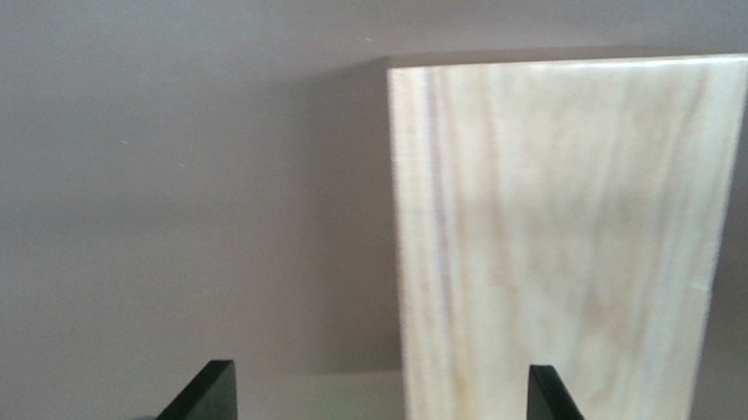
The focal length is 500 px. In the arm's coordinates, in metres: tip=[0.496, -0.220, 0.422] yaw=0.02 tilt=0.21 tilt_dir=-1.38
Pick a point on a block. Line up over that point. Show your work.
Block: pixel (561, 179)
Spot straight below the gripper: (390, 152)
Error right in the picture ≈ 0.130 m
Error up in the picture ≈ 0.014 m, after correcting for the viewing angle (in raw pixels, the point is below the landing spot)
Picture right, in the arm's axes = (cos(yaw), sin(yaw)) = (cos(0.02), sin(0.02)) = (1.000, 0.020)
Picture up, in the arm's axes = (-sin(yaw), cos(yaw)) = (-0.020, 1.000)
Move = error right · picture right + error up · picture up = 0.130 · (1.000, 0.020) + 0.014 · (-0.020, 1.000) = (0.130, 0.017) m
Target = tip + move = (0.496, -0.220) + (0.130, 0.017) = (0.626, -0.203) m
Distance to move = √(0.130² + 0.017²) = 0.131 m
Lined up before the move (within 0.02 m)? 0.131 ≥ 0.02, so no
